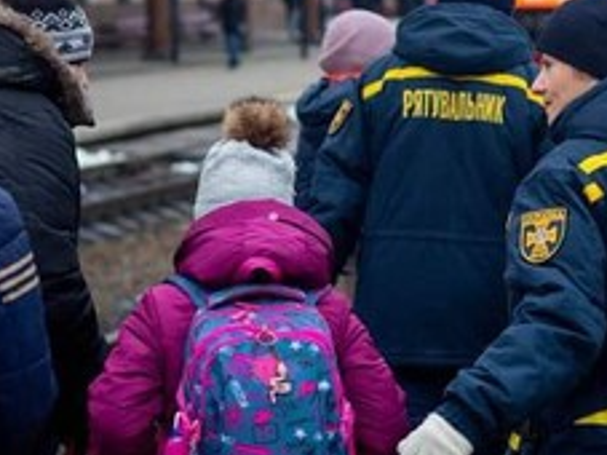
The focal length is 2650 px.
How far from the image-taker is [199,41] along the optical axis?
55646 mm

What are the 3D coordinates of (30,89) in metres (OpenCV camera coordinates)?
(-0.56, -0.28, 5.48)

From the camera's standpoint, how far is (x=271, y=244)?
4.84m

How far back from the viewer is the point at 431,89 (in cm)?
679

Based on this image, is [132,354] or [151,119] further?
[151,119]

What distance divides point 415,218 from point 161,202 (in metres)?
16.5

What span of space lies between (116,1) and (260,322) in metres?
46.7

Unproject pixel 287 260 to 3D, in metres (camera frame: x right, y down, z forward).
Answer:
(-0.03, 0.06, 4.84)

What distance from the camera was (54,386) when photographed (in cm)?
468

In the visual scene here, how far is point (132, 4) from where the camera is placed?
5165 cm

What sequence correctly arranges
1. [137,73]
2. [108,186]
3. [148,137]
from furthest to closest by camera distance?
[137,73], [148,137], [108,186]

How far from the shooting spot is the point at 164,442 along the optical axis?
15.8 feet

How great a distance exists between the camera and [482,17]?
6824 mm

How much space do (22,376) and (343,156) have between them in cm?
244

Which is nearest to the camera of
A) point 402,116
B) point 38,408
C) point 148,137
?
point 38,408

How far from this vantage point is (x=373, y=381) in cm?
491

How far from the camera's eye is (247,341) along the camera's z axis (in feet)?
15.4

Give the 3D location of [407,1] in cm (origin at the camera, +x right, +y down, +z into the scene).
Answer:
(214, -464, 5452)

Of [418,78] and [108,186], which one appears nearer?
[418,78]

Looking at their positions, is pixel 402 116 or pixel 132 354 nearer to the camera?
pixel 132 354

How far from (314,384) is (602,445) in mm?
587

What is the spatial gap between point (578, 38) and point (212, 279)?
885 millimetres

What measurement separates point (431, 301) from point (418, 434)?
2077 mm
